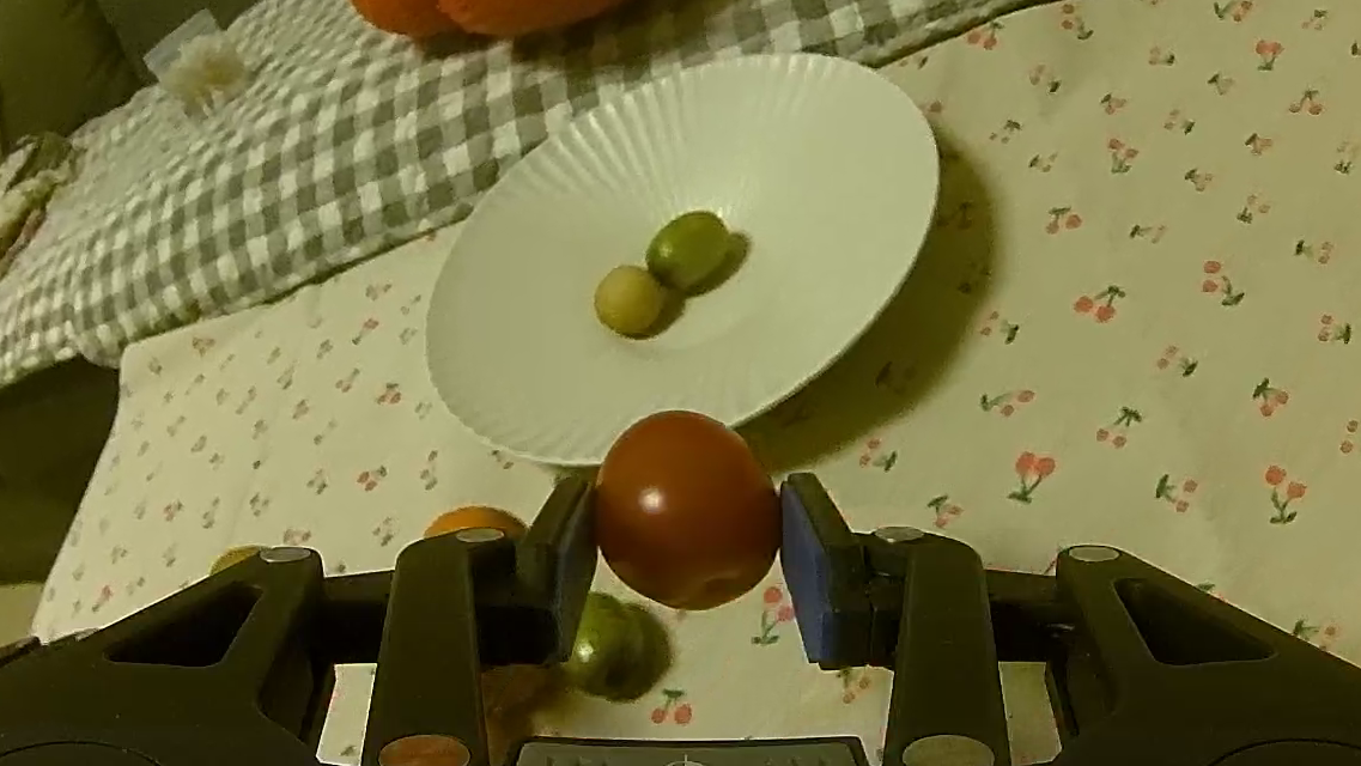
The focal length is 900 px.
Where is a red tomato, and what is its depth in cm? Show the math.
Location: (684, 508)
Endpoints: (688, 412), (688, 611)
Size in pixels = 611 - 412 = 199 px
True size ~ 3.1 cm
Depth = focal length * true size / size in pixels = 900 * 3.1 / 199 = 14.0 cm
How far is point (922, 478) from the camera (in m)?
0.256
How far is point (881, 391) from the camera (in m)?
0.286
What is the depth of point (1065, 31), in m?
0.353
